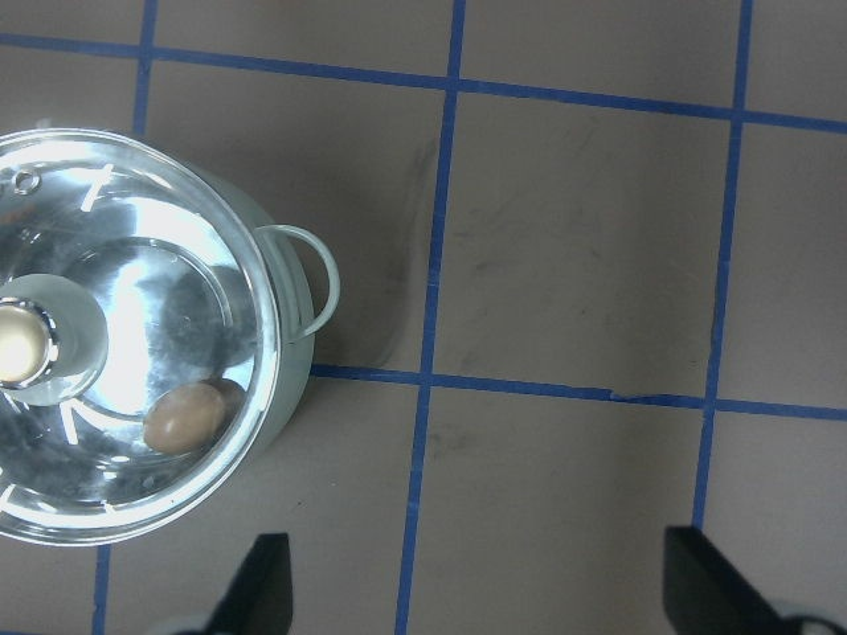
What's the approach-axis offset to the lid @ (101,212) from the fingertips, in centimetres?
Roughly 26.3 centimetres
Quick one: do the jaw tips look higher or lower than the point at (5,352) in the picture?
Lower
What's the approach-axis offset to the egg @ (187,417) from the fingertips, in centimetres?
Roughly 24.2 centimetres
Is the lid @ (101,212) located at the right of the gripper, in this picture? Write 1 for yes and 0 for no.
0
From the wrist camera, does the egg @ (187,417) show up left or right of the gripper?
Left
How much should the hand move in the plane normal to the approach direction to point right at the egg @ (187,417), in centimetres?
Left 17.1 centimetres; down 3.0 centimetres
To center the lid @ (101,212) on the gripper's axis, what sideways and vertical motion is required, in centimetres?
Left 23.2 centimetres; up 10.5 centimetres
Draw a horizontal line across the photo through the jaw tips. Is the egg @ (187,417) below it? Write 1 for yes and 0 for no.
0
